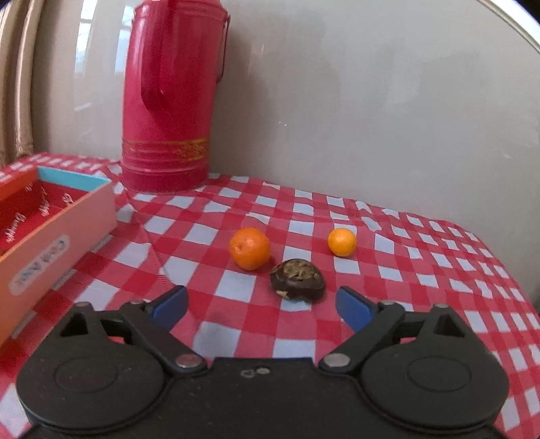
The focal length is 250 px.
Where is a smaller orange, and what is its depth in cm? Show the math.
Pixel: (342, 239)
Edge pixels: (327, 242), (356, 242)
Apparent span = 356 - 327 = 29 px
Actual span ~ 3.2 cm
Depth = focal length * actual span / apparent span = 250 * 3.2 / 29 = 27.6 cm
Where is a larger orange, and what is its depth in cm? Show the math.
Pixel: (250, 244)
Edge pixels: (238, 230), (261, 265)
Apparent span = sqrt((261 - 238)**2 + (265 - 230)**2) = 42 px
Actual span ~ 3.8 cm
Depth = focal length * actual span / apparent span = 250 * 3.8 / 42 = 22.6 cm
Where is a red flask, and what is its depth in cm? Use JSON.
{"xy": [175, 66], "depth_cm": 25.5}
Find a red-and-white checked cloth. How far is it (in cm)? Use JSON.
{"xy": [415, 261], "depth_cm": 28.7}
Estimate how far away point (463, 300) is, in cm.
22.6
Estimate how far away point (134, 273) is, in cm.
20.3
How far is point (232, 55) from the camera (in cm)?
36.2
